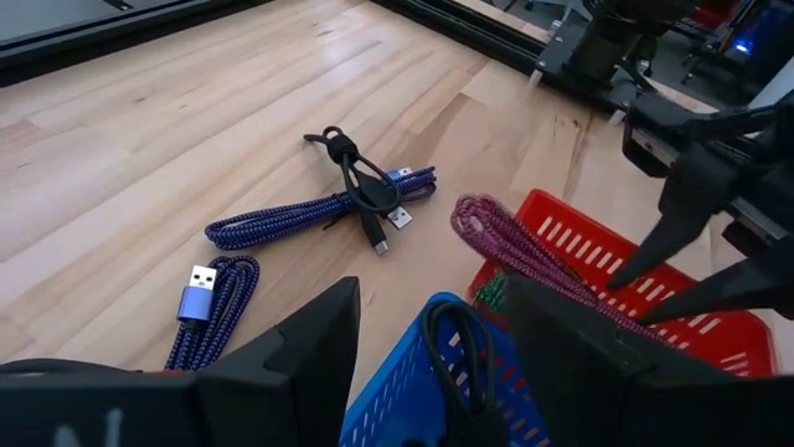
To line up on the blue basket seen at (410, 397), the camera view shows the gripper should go down.
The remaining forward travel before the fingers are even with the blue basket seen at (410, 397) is 0.068 metres.
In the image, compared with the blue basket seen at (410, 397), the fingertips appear higher.
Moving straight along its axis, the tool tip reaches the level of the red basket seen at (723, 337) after 0.100 metres.
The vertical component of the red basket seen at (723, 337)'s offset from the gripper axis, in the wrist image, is 0.083 metres down.
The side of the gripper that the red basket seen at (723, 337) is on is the right.
